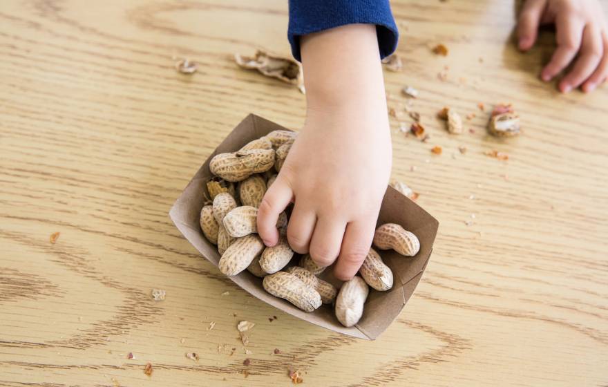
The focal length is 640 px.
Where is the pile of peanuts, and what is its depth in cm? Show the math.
Location: (269, 262)
Opposite edges: (211, 180), (366, 298)
Size in the image = sqrt((366 - 211)^2 + (298 - 180)^2) = 195 px
Physical size ≈ 12.0 cm
Depth = focal length * physical size / size in the image = 640 * 12.0 / 195 = 39.4 cm
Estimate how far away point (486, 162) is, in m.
0.470
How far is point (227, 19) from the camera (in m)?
0.513
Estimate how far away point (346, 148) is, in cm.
37.8
